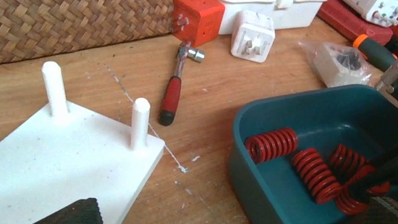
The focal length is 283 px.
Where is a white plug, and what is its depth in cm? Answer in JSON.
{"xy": [251, 35], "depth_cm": 41.6}
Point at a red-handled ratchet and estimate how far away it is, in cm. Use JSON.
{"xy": [172, 91], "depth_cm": 32.3}
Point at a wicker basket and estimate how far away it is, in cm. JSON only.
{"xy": [75, 15], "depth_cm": 31.5}
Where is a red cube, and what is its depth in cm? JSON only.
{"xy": [199, 16], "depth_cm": 39.3}
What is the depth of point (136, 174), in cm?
24.4
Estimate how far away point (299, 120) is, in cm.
33.4
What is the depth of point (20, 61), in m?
0.319
